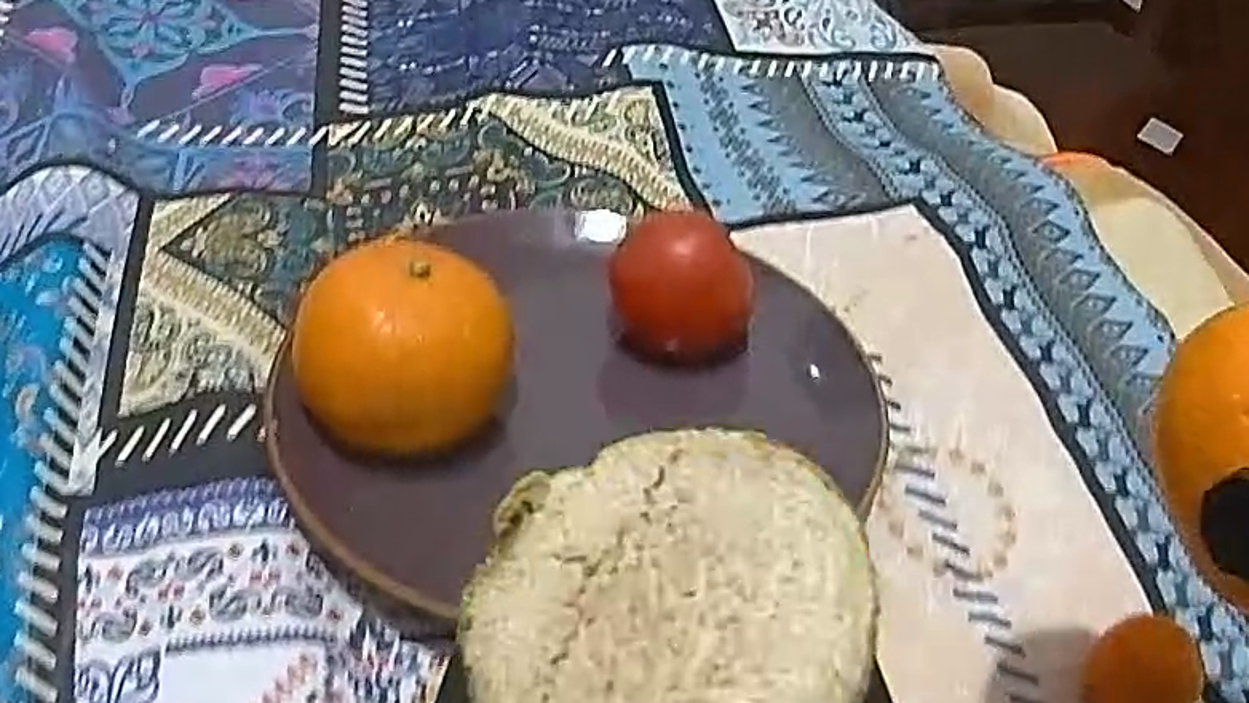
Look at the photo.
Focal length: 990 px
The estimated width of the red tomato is 49 mm.
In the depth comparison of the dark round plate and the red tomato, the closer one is the dark round plate.
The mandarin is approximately 67 mm in width.
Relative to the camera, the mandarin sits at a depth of 267 mm.
